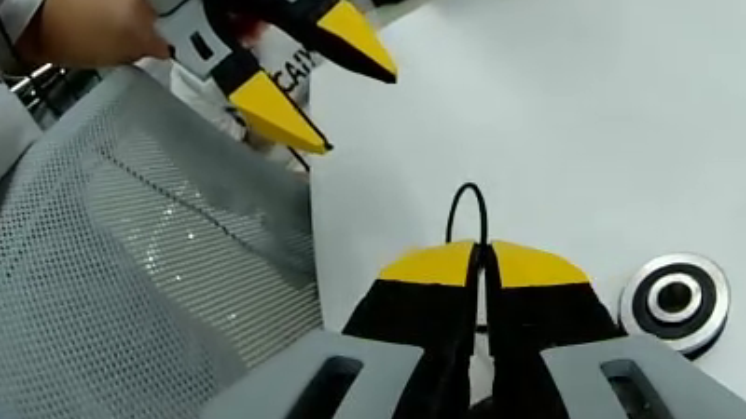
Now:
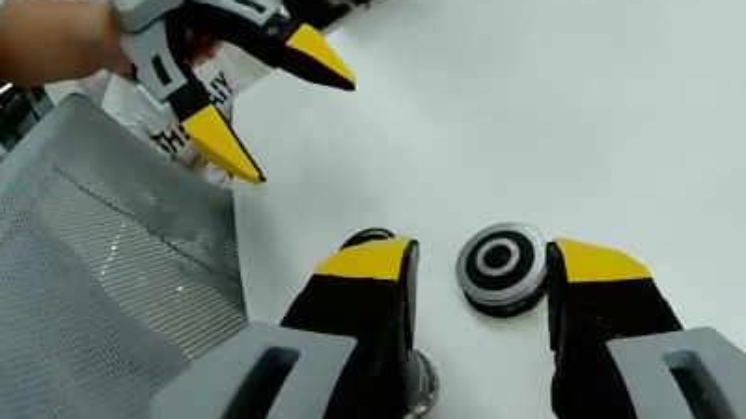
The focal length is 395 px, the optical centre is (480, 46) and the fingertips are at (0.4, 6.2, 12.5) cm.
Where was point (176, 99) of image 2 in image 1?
[219, 73]
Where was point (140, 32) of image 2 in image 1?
[173, 12]
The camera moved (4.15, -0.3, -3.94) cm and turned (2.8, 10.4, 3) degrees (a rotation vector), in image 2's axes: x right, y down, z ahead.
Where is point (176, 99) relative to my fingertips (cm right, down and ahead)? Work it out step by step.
Match in image 1: (219, 73)
Lens distortion: too large to triangulate
Estimated depth: about 16.3 cm
Right of the camera: about -16.2 cm
Down from the camera: about 2.9 cm
Offset = (right, down, depth) - fingertips = (-16.2, 2.9, 16.3) - (0.4, 6.2, 12.5) = (-16.6, -3.3, 3.8) cm
Would the fingertips close on that exact spot? no
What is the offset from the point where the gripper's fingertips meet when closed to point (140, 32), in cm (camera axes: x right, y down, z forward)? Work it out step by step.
Match in image 1: (173, 12)
Lens distortion: too large to triangulate
Estimated depth: about 17.3 cm
Right of the camera: about -20.6 cm
Down from the camera: about -0.8 cm
Offset = (right, down, depth) - fingertips = (-20.6, -0.8, 17.3) - (0.4, 6.2, 12.5) = (-21.0, -7.0, 4.8) cm
Would the fingertips close on that exact spot? no
